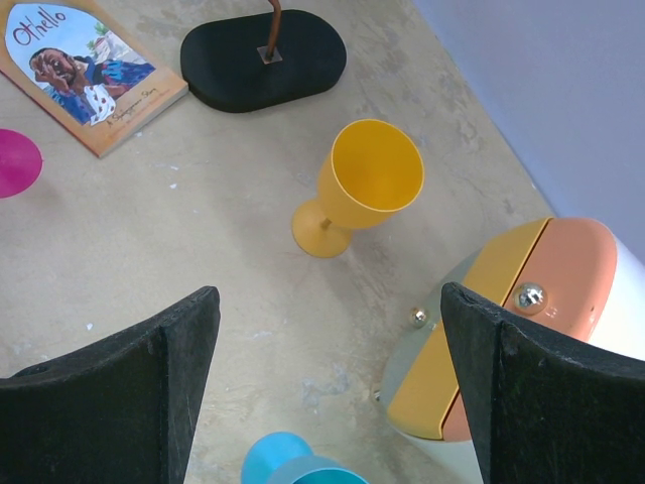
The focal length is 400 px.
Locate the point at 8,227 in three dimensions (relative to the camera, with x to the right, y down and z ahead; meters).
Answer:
(-0.309, -0.019, 0.376)

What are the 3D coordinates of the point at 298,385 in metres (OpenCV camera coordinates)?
(-0.032, 0.147, 0.419)

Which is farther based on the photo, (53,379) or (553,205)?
(553,205)

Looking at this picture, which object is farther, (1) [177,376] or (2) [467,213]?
(2) [467,213]

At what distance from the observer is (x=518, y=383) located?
8.8 centimetres

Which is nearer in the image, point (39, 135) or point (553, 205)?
point (39, 135)

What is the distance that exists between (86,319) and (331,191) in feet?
0.871

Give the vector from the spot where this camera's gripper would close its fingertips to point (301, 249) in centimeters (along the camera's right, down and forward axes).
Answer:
(-3.1, -1.3, 31.1)

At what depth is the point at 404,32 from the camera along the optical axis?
609 millimetres

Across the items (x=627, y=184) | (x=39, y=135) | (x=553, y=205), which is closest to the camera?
(x=39, y=135)

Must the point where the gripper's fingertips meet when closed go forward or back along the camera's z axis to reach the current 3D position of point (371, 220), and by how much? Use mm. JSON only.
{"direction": "forward", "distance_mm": 187}

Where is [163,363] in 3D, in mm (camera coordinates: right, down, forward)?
(-42, 30, 101)

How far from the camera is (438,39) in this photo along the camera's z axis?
0.629m

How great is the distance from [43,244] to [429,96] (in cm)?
52.6

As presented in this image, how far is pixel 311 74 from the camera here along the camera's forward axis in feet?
1.677

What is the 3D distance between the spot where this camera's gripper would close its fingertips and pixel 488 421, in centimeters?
7.0

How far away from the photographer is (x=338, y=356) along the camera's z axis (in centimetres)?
44.0

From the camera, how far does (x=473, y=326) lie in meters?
0.115

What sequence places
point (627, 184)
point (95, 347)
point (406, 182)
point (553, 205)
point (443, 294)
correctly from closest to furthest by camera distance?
point (95, 347) → point (443, 294) → point (406, 182) → point (627, 184) → point (553, 205)

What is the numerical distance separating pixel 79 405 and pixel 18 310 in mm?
382

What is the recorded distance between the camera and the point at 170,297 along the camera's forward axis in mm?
404

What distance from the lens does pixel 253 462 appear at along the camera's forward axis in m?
0.381

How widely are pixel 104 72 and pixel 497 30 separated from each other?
0.527 meters

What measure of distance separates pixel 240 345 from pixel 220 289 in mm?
62

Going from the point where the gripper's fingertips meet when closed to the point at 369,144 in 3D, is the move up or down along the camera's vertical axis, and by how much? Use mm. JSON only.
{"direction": "up", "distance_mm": 108}

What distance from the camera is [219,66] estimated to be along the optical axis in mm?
472

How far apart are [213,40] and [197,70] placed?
0.048m
